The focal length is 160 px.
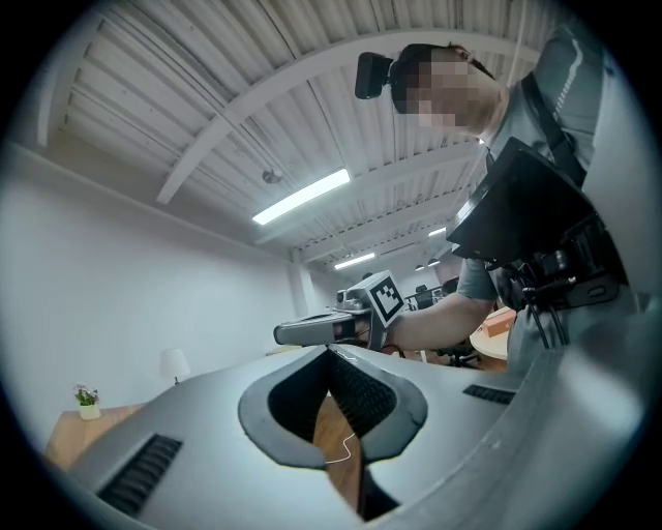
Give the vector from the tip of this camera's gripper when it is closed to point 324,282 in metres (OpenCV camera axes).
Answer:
(-0.199, 0.500, 4.291)

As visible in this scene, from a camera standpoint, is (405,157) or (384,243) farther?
(384,243)

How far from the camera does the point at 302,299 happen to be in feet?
9.67

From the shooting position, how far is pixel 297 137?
1.15m

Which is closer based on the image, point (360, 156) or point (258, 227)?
point (360, 156)

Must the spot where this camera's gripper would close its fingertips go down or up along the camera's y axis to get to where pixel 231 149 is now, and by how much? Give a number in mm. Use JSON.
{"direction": "up", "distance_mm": 1049}

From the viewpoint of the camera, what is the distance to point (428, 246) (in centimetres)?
345.6

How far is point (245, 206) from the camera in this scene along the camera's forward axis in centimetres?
173.6

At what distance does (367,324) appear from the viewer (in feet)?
0.66

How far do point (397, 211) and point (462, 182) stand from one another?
1.30 metres

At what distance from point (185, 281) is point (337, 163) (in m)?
2.00

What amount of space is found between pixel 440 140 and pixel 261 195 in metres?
2.22

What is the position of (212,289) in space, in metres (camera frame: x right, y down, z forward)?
(-1.327, 0.300, 1.494)

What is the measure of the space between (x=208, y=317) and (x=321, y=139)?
2.10 m

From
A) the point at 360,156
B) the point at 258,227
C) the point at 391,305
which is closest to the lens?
the point at 391,305

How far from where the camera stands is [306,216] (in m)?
1.98

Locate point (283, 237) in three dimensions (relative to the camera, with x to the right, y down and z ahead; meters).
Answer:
(-0.813, -0.435, 2.615)

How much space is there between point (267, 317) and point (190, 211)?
5.611 ft

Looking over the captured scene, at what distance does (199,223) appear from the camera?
1401 mm

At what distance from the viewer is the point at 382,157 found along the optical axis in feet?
5.02

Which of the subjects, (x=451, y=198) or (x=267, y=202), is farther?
(x=451, y=198)

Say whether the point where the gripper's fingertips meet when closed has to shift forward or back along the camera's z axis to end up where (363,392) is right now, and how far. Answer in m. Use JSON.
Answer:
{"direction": "back", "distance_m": 0.038}

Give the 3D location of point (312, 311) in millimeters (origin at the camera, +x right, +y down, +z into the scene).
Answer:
(-366, 982, 3067)

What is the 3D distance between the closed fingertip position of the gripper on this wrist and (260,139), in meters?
1.59

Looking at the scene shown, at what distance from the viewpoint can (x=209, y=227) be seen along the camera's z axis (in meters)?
1.53

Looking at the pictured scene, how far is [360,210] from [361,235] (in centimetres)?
53.7

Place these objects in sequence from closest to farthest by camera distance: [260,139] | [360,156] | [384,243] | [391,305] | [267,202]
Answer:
1. [391,305]
2. [260,139]
3. [360,156]
4. [267,202]
5. [384,243]
